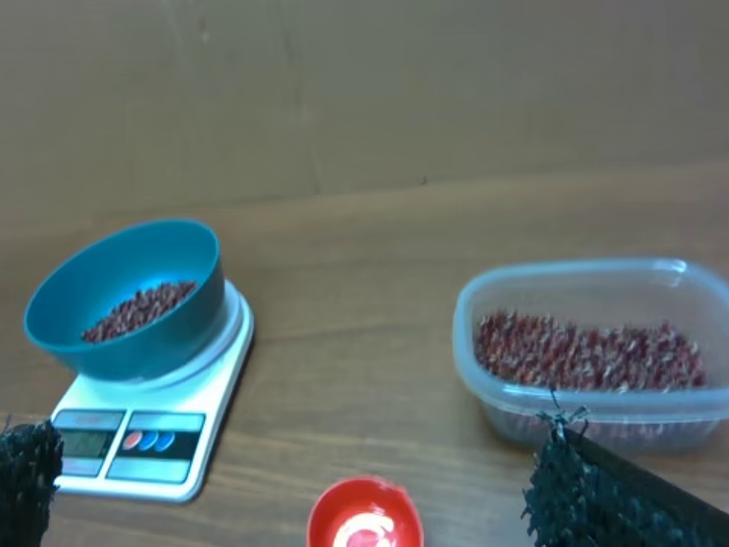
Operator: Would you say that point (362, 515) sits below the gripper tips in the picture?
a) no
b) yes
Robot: b)
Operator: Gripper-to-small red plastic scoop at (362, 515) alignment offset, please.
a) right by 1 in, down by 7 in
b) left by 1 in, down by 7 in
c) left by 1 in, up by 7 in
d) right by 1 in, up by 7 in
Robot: a)
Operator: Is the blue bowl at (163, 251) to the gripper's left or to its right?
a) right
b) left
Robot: b)
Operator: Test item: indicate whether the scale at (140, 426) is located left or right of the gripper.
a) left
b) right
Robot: a)
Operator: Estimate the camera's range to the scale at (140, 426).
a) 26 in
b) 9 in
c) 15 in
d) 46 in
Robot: c)
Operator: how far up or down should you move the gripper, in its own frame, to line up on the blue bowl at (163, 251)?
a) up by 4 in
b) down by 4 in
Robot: b)
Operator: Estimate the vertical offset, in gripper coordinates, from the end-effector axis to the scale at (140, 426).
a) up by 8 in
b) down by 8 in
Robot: b)
